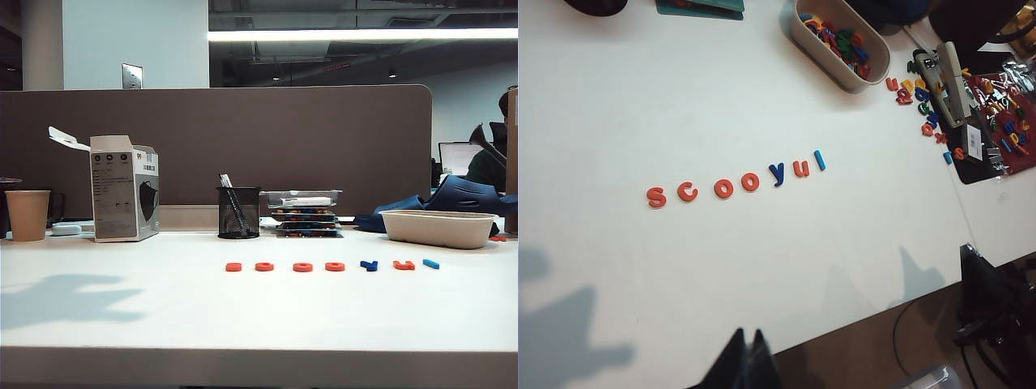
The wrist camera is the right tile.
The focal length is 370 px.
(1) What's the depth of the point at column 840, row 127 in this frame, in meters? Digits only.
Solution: 0.599
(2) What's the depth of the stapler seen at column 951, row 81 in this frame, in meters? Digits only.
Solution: 0.694
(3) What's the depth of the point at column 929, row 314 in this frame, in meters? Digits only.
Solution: 1.491
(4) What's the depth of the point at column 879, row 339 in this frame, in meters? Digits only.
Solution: 1.355
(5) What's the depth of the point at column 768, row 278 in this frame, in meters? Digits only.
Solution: 0.473
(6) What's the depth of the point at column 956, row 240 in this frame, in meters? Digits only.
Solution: 0.643
